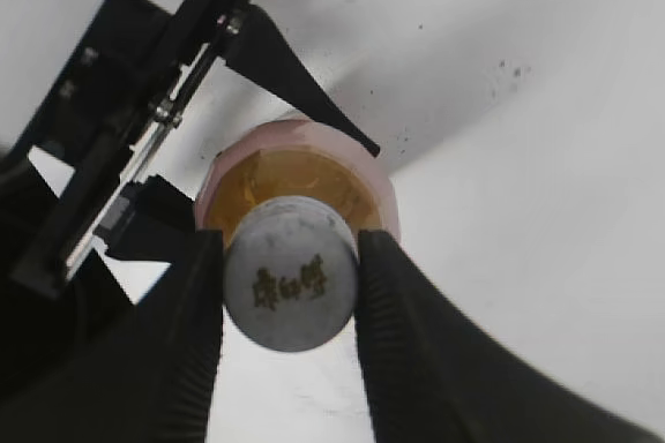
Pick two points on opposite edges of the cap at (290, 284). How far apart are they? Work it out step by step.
Real size ≈ 3.0 cm
Endpoints: (290, 196), (290, 352)
Apparent size = 352 − 196 = 156 px
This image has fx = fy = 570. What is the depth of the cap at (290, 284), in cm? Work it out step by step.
Distance from the camera = focal length × real size ÷ apparent size = 570 × 3.0 ÷ 156 = 11.0 cm
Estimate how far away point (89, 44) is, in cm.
16.7
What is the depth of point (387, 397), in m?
0.091
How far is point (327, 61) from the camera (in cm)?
32.3
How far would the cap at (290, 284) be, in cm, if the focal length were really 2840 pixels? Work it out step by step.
Distance from the camera = focal length × real size ÷ apparent size = 2840 × 3.0 ÷ 156 = 54.6 cm
